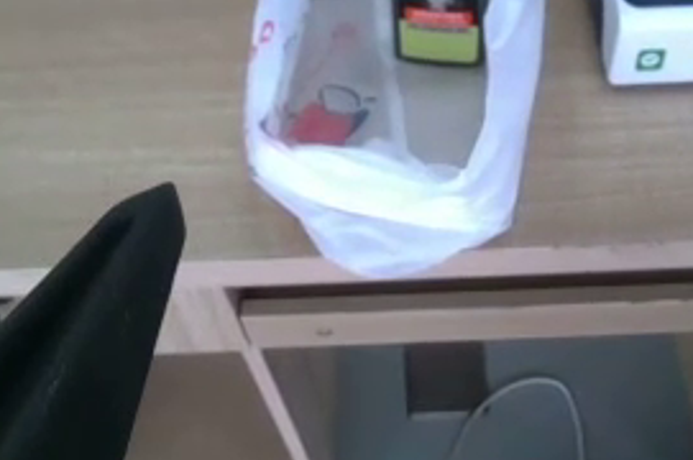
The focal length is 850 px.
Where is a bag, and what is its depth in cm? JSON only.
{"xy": [423, 175], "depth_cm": 42.3}
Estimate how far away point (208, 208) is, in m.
0.511
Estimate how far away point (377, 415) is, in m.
1.189
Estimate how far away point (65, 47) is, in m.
0.589
